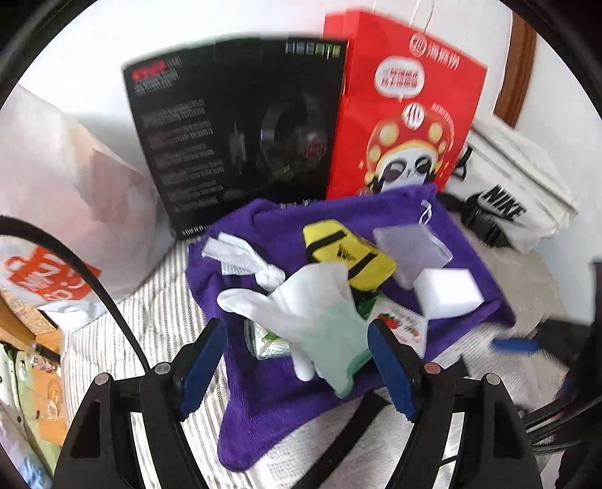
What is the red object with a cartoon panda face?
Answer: A paper shopping bag
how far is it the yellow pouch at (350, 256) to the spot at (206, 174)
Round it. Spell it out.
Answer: eighteen centimetres
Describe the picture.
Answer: A purple towel holding a glove, a yellow and black item and other small objects lies in front of a black box and a red bag, with black gripper jaws in the foreground.
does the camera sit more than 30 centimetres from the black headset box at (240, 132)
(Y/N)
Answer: N
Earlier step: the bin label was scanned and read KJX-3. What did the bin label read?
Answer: The bin label read KJX-3.
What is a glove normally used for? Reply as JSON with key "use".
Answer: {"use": "protecting the hand"}
